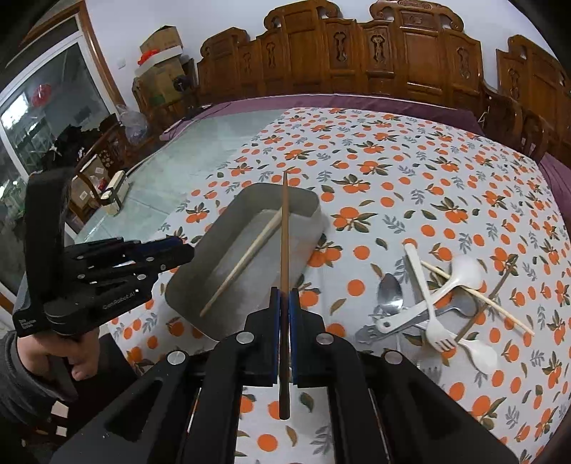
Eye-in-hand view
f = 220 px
| pixel column 138, row 152 camera distance | 1.35 meters |
| farther of pixel column 280, row 60 and pixel column 213, row 314 | pixel column 280, row 60 |
| depth order pixel column 209, row 286 vs pixel column 367, row 317 - farther | pixel column 209, row 286 |
| pixel column 192, row 388 or pixel column 418, row 321 in front | pixel column 192, row 388 |
| Euclidean pixel column 213, row 314–pixel column 280, row 60 | 1.52 meters |
| pixel column 418, row 321 distance from pixel column 209, row 286 | 0.26 meters |
